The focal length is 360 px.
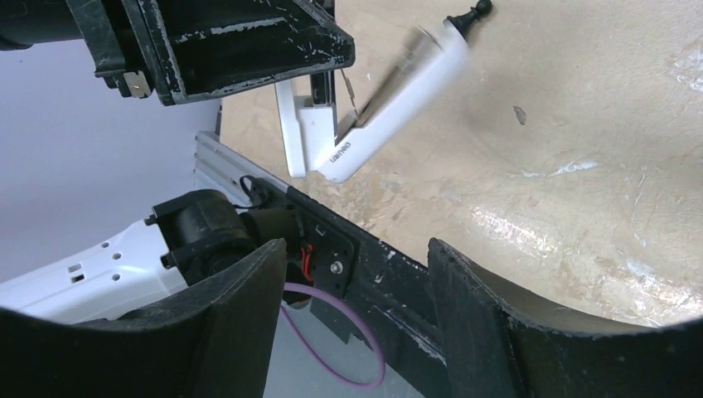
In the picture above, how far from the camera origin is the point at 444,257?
12.9 cm

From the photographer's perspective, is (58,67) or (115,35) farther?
(58,67)

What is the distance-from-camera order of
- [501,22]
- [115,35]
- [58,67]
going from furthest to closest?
1. [58,67]
2. [501,22]
3. [115,35]

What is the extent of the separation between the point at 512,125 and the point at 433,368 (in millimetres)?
211

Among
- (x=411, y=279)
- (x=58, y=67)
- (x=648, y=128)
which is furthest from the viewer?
(x=58, y=67)

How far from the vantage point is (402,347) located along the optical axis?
0.333 metres

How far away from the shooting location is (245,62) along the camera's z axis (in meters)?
0.153

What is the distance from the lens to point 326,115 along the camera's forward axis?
0.615 feet

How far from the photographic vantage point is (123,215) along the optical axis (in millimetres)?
568

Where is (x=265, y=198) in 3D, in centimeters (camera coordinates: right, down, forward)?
(-11.8, -0.7, 46.0)

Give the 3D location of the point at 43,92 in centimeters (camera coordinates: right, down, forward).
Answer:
(-39.4, -14.0, 44.5)

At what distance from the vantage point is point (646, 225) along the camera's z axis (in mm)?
204

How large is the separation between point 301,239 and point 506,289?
12.88 inches

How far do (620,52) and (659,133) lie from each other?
5.1 cm

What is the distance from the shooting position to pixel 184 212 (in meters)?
0.325

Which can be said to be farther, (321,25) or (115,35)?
(321,25)

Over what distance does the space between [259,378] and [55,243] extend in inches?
22.71

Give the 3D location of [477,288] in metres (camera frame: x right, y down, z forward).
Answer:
(0.032, 0.023, 0.096)

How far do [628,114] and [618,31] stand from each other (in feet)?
0.155

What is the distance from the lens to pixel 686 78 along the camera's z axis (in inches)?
7.32

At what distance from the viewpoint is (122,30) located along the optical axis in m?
0.127

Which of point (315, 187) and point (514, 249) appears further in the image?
point (315, 187)

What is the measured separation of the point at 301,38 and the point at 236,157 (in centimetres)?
39.6
